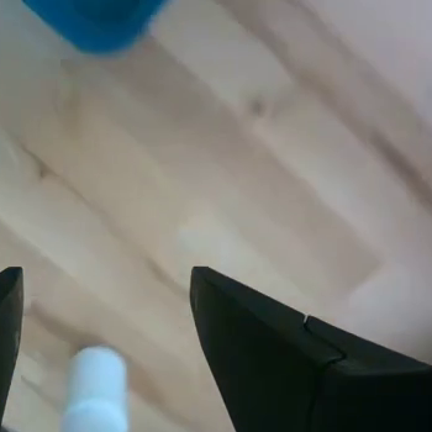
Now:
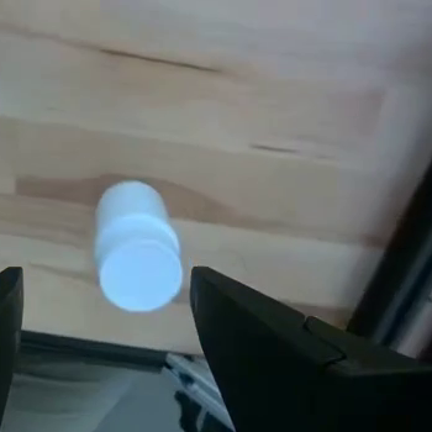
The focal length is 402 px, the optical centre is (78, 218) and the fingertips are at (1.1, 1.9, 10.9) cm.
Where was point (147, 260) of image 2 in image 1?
out of view
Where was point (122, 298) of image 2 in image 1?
out of view
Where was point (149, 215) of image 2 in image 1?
[115, 405]
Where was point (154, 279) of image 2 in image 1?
out of view
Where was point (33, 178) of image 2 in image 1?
[44, 308]
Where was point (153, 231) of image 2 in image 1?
[114, 429]
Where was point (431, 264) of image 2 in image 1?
out of view
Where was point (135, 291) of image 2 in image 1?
out of view
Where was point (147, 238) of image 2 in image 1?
out of view
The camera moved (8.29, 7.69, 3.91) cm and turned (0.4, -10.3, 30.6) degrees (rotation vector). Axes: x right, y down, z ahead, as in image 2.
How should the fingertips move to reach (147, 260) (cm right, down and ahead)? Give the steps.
In image 1: out of view, so can't triangulate
Depth by eye ≈ 16.6 cm
Right of the camera = (x - centre x) * depth / focal length = (147 - 78) * 16.6 / 402 = 2.8 cm
Down from the camera = (y - centre y) * depth / focal length = (260 - 218) * 16.6 / 402 = 1.7 cm
From the fingertips = (right, down, depth) - fingertips = (2.8, 1.7, 16.6) - (1.1, 1.9, 10.9) = (1.7, -0.2, 5.7) cm
Would closing now pinch that exact spot? no
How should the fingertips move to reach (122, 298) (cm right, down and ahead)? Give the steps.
In image 1: out of view, so can't triangulate
Depth by eye ≈ 17.4 cm
Right of the camera = (x - centre x) * depth / focal length = (122 - 78) * 17.4 / 402 = 1.9 cm
Down from the camera = (y - centre y) * depth / focal length = (298 - 218) * 17.4 / 402 = 3.5 cm
From the fingertips = (right, down, depth) - fingertips = (1.9, 3.5, 17.4) - (1.1, 1.9, 10.9) = (0.8, 1.6, 6.5) cm
Would closing now pinch that exact spot? no
